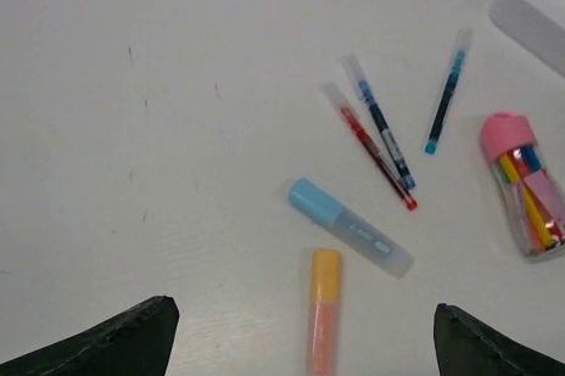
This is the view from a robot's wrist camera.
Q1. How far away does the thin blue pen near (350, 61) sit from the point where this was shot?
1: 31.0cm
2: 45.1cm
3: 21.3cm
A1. 2

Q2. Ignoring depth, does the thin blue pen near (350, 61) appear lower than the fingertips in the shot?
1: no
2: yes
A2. 1

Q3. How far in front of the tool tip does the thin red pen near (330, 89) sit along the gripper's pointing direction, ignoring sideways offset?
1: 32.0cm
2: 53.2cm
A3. 1

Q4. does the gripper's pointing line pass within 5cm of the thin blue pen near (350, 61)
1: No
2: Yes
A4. 1

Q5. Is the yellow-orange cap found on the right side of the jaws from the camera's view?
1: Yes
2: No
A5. 1

